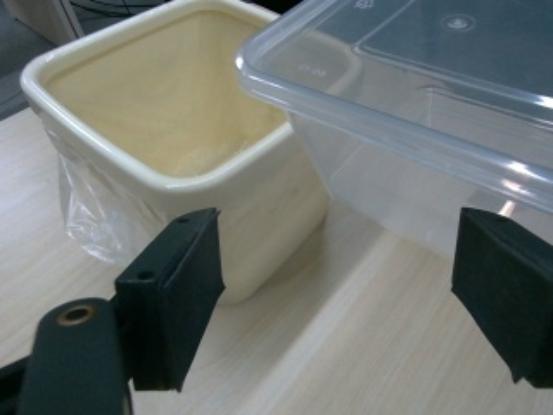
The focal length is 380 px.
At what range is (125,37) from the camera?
0.871ft

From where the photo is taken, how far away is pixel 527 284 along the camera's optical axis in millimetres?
69

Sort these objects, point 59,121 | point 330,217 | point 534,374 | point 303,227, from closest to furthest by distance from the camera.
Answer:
1. point 534,374
2. point 59,121
3. point 303,227
4. point 330,217

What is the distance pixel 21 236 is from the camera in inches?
13.16

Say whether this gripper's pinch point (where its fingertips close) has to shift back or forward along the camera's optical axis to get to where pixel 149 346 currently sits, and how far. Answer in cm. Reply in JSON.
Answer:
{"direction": "back", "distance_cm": 4.0}

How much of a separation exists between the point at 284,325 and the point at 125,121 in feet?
0.653

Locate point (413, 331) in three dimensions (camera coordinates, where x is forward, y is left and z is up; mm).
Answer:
(277, -105, -94)

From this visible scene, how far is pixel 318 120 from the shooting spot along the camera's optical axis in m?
0.136

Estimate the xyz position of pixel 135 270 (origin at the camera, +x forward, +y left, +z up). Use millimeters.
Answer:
(73, 26, -12)

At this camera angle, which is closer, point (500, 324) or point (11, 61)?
point (500, 324)

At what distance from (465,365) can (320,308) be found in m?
0.113

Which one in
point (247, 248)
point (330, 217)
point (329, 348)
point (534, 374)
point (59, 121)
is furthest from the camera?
point (330, 217)

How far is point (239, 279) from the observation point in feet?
0.862

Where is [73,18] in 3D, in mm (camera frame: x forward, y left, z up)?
(1564, 809, 760)

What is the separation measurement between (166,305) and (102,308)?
1.0cm

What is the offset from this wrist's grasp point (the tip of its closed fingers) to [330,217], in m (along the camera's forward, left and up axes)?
(0.229, -0.030, -0.002)

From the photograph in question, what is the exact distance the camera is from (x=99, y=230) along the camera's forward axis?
0.237m

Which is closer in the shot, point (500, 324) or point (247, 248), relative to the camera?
point (500, 324)

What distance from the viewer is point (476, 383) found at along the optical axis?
0.832ft

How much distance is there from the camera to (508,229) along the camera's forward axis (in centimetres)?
8.2

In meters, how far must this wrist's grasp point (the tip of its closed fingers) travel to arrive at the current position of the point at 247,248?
0.133

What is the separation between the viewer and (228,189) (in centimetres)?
17.6

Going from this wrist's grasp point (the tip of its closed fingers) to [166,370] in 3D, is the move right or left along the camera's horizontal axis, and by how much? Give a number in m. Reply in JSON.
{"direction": "left", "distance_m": 0.041}

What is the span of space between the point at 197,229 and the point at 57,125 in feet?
0.522

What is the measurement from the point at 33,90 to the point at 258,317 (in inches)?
7.96

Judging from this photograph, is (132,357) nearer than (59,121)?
Yes
